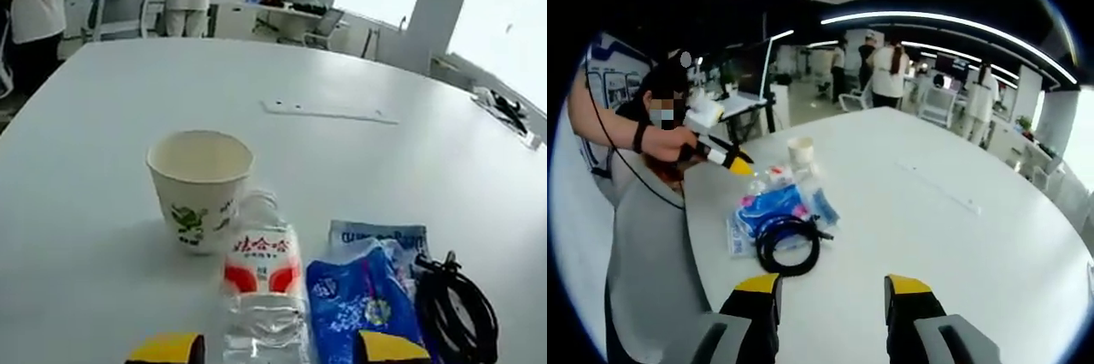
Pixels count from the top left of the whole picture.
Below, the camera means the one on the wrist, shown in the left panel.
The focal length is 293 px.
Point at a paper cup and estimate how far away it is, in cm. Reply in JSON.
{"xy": [198, 187], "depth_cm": 17.5}
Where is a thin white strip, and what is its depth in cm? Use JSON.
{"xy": [328, 113], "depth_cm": 50.3}
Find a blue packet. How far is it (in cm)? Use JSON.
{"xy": [362, 320], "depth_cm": 18.6}
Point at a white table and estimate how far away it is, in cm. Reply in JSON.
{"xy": [49, 280], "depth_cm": 17.3}
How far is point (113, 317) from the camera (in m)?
0.171
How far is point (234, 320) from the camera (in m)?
0.153
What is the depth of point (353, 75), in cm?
77.5
